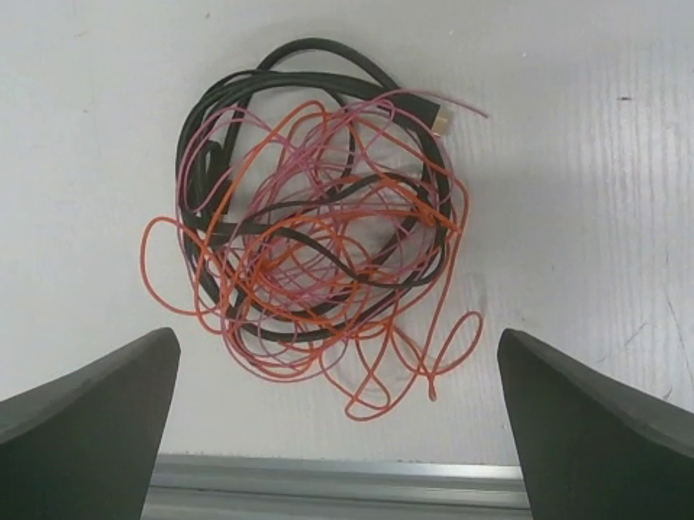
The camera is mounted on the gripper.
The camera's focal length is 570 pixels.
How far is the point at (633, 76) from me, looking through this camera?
9.9 in
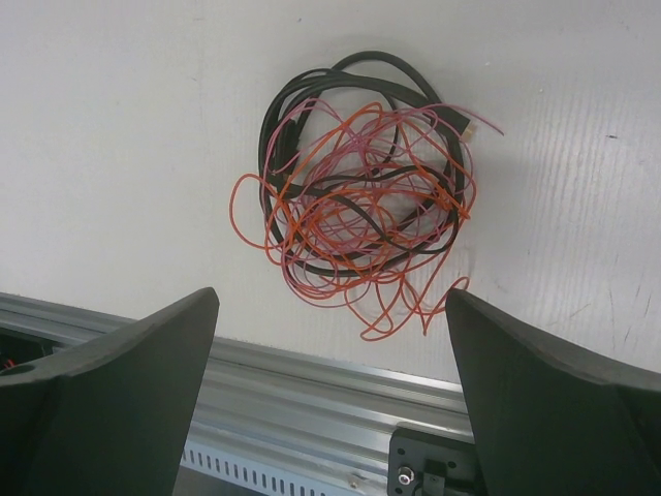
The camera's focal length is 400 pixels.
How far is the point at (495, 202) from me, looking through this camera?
10.3 in
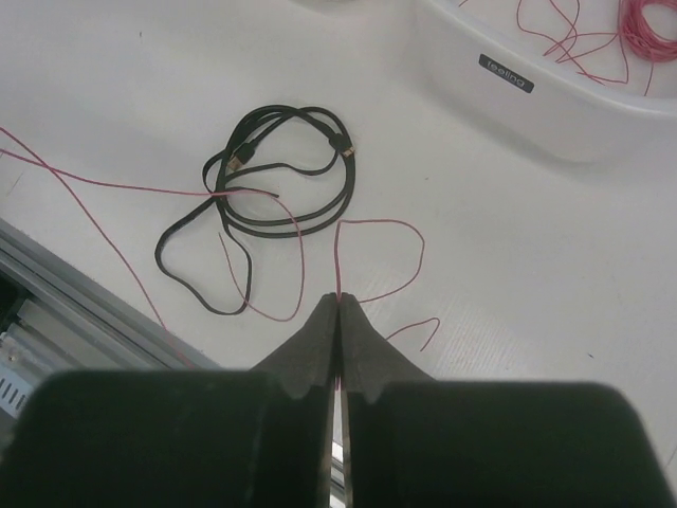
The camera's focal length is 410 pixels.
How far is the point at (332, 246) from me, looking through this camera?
16.0 in
